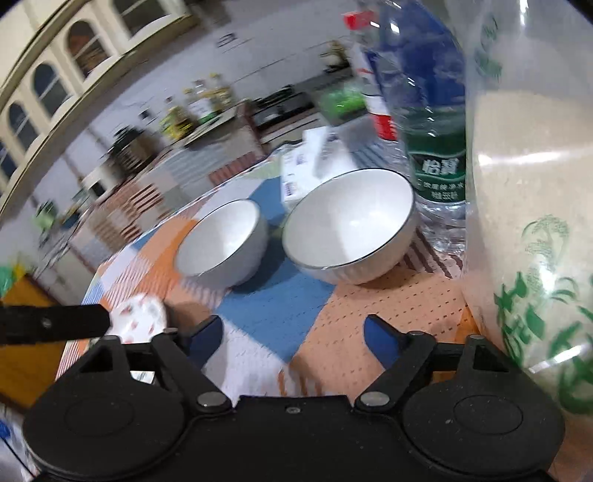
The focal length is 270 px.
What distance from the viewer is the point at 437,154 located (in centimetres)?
15.1

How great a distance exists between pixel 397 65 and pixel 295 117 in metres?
1.15

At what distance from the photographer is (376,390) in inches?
2.35

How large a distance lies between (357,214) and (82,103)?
1636mm

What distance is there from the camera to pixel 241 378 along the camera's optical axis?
0.22 meters

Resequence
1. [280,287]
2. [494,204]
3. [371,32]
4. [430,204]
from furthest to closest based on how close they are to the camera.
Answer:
[280,287], [430,204], [371,32], [494,204]

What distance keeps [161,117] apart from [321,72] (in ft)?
3.14

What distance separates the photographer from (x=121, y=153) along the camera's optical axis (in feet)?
4.08

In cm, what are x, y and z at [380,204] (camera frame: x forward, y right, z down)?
(22.6, 7.3, -4.6)

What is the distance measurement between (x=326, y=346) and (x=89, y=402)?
18.9 centimetres

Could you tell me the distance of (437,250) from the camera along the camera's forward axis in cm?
21.4

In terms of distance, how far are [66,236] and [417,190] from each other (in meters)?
2.09

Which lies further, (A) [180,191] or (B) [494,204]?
(A) [180,191]

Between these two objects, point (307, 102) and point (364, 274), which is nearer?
point (364, 274)

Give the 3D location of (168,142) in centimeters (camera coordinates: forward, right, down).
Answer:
(143.5, -75.6, -69.8)

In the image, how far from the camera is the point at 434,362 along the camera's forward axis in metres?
0.08

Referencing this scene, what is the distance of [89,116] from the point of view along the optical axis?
119.2 cm

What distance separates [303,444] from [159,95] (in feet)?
5.65

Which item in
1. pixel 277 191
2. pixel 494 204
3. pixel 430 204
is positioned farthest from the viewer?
pixel 277 191

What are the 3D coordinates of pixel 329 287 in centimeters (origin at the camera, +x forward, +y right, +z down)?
(25.4, 3.3, 2.7)

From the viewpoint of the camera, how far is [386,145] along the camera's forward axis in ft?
0.93

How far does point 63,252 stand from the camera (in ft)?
4.34

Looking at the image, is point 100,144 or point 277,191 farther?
point 100,144
